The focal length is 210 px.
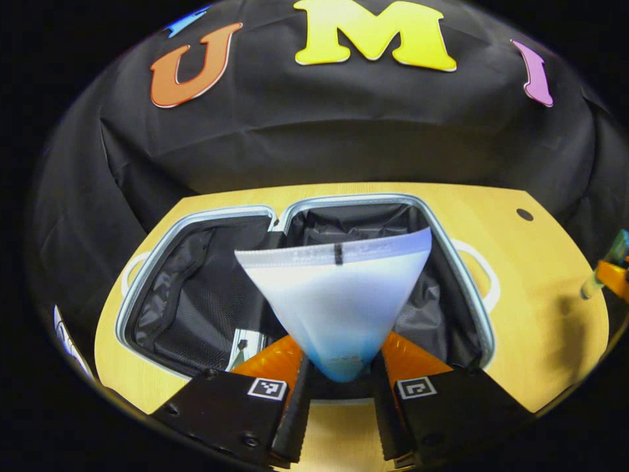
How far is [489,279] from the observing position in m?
0.227

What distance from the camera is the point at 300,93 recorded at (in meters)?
0.337

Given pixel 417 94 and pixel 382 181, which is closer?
pixel 417 94

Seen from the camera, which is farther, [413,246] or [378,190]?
[378,190]

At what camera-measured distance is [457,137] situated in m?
0.350

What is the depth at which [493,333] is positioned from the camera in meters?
0.116

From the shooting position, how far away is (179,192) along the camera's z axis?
543mm

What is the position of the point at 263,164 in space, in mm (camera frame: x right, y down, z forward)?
(-130, -196, 470)

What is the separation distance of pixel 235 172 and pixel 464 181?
0.609m

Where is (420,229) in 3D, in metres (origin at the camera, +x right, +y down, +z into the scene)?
(0.161, -0.012, 0.289)

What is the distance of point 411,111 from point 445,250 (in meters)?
0.347

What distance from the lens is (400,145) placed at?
1.302 feet

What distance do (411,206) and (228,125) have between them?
0.448m

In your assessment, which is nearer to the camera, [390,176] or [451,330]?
[451,330]

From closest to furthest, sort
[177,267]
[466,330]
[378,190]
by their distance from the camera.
[466,330]
[177,267]
[378,190]

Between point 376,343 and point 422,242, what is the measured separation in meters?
0.061

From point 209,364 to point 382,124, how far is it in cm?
53.7

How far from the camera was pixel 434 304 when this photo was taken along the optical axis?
0.209m

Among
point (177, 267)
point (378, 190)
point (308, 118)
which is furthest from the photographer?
point (378, 190)

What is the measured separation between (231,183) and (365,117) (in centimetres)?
38.0

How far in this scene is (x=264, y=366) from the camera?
0.084m

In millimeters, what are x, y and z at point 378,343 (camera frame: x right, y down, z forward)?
(28, 58, 83)

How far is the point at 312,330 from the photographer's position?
74mm
